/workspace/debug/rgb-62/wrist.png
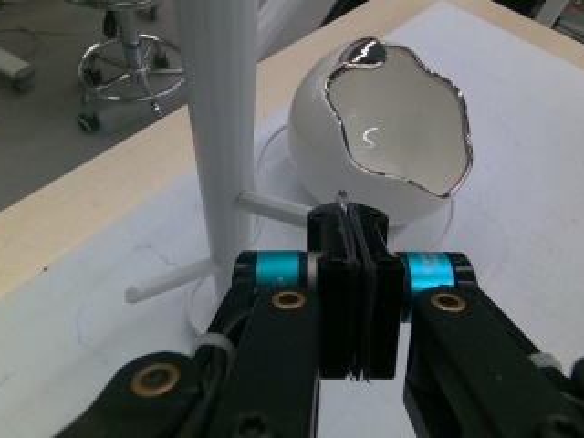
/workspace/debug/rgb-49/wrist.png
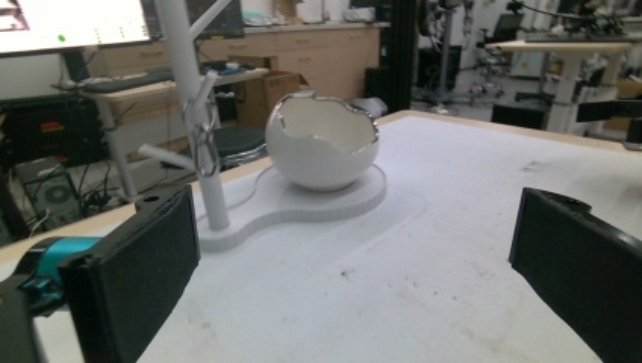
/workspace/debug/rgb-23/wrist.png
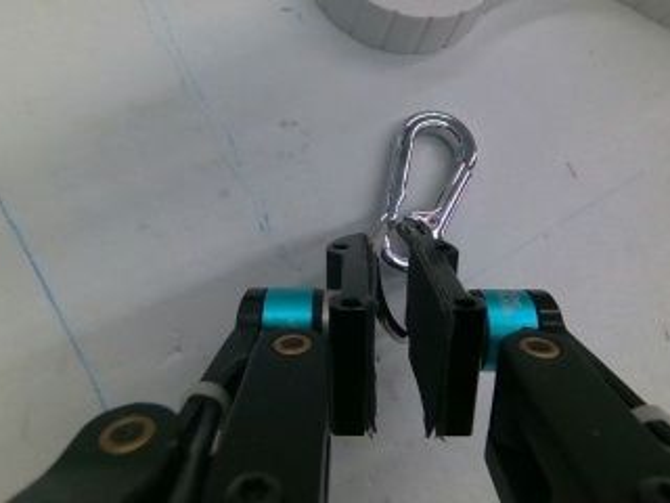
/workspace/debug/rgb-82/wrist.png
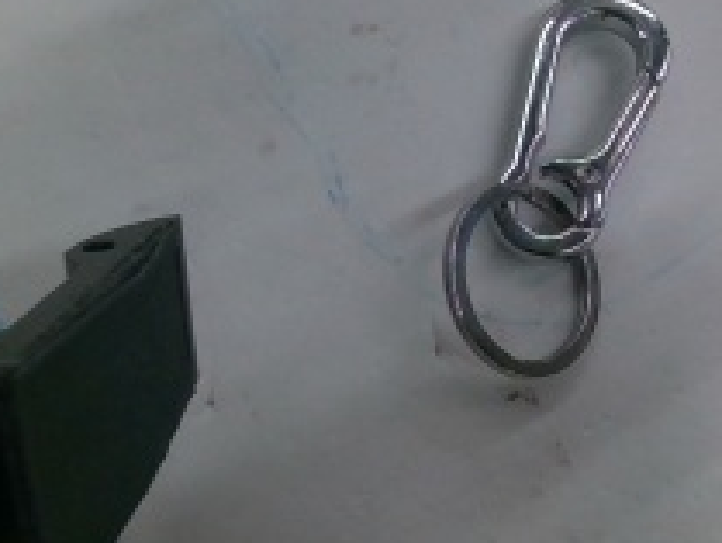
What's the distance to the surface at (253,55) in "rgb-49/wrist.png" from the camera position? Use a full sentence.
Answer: From the lens, the surface at (253,55) in "rgb-49/wrist.png" is about 2.289 m away.
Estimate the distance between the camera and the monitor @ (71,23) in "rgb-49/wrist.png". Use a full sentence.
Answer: From the lens, the monitor @ (71,23) in "rgb-49/wrist.png" is about 1.294 m away.
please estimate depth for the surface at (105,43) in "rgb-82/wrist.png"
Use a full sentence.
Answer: Along the camera's viewing axis, the surface at (105,43) in "rgb-82/wrist.png" is 0.123 m out.
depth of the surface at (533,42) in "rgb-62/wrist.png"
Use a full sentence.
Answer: The depth at the surface at (533,42) in "rgb-62/wrist.png" is 0.554 m.
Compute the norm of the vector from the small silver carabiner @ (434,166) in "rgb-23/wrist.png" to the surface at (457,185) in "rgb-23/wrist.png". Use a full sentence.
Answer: The Euclidean distance from the small silver carabiner @ (434,166) in "rgb-23/wrist.png" to the surface at (457,185) in "rgb-23/wrist.png" measures 0.009 m.
